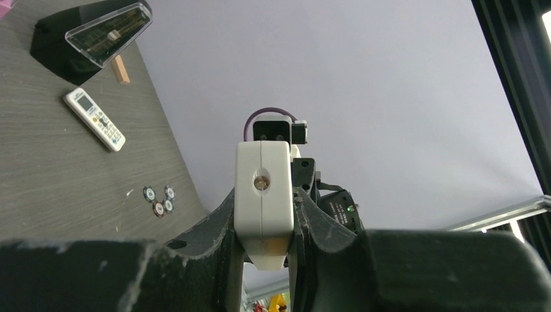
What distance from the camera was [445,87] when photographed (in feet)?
2.59

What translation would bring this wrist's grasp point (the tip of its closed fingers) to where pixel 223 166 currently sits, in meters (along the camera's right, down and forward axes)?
(-0.160, 0.011, 0.728)

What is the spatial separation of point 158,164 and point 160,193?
0.08 m

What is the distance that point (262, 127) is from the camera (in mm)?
311

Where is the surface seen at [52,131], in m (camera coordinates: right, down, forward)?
(-0.368, -0.041, 0.457)

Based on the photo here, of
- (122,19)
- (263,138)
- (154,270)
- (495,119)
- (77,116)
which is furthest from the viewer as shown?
(495,119)

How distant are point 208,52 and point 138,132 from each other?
1.111 ft

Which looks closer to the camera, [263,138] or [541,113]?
[263,138]

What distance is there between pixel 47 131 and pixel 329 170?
667 mm

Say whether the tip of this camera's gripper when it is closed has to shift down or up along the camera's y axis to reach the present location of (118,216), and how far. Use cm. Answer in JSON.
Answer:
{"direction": "down", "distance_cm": 9.5}

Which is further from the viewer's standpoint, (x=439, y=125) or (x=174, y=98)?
(x=174, y=98)

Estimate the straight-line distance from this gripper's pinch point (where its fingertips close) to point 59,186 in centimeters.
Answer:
43.8

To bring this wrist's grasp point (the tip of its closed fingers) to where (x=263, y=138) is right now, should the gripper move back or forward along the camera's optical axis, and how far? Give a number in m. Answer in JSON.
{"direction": "forward", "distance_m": 0.164}

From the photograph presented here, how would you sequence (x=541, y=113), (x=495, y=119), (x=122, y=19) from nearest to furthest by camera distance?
(x=122, y=19) → (x=495, y=119) → (x=541, y=113)

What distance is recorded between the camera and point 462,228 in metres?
0.80

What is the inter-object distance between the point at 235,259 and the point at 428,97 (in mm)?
859

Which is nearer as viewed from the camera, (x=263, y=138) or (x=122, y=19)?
(x=263, y=138)

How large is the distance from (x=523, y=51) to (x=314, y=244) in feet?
8.74

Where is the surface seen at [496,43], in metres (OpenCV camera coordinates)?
(1.577, -0.804, 1.978)

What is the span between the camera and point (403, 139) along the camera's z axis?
814mm

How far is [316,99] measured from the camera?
832 millimetres

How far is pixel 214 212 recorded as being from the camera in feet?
0.36

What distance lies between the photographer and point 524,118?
6.482ft

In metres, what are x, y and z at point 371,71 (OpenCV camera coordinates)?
(0.279, -0.245, 0.809)

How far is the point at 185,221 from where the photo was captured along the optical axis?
0.74 m

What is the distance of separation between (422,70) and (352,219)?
0.64 metres

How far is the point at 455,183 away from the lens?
0.81 metres
